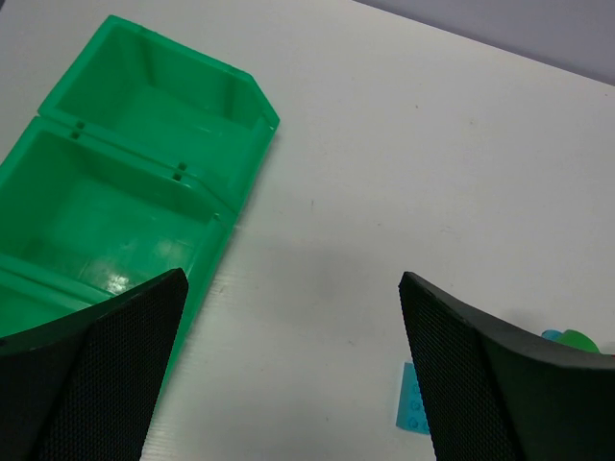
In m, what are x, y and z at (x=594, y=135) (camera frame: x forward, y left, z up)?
(0.556, -0.431, 0.145)

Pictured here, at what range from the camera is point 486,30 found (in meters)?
0.544

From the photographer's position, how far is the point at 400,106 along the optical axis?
488 mm

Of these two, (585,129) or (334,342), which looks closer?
(334,342)

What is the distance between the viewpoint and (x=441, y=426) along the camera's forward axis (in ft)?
0.350

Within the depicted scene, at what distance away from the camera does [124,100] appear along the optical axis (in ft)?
1.293

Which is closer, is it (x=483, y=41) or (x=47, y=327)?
(x=47, y=327)

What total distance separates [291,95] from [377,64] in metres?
0.134

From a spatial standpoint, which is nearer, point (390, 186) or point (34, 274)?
point (34, 274)

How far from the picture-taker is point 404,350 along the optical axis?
1.311 ft

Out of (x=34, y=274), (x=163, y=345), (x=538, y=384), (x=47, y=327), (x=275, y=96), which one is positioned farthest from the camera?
(x=275, y=96)

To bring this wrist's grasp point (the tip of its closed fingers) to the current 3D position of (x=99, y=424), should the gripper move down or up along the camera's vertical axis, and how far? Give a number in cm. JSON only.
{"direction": "down", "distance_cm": 2.8}

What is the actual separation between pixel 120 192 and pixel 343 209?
0.771 ft

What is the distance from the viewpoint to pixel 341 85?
0.476 meters

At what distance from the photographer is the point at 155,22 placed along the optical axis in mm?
441

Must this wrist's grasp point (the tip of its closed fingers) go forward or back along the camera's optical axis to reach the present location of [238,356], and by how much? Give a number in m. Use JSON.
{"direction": "forward", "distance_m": 0.212}

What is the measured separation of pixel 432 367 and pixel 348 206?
0.326m

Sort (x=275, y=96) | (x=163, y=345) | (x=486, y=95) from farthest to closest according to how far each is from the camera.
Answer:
(x=486, y=95)
(x=275, y=96)
(x=163, y=345)

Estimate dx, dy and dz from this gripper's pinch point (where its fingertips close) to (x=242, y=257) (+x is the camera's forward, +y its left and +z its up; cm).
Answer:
(23.9, 5.9, -0.8)

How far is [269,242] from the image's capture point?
39.9cm

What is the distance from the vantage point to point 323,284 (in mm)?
399

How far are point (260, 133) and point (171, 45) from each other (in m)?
0.115

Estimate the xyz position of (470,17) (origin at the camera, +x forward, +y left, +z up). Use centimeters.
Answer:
(52.7, -23.3, 30.5)

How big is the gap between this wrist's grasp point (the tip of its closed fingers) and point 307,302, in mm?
247

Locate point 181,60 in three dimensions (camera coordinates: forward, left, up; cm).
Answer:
(35.9, 12.0, 16.5)

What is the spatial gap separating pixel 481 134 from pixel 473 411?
0.495 metres

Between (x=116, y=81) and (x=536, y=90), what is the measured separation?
0.567m
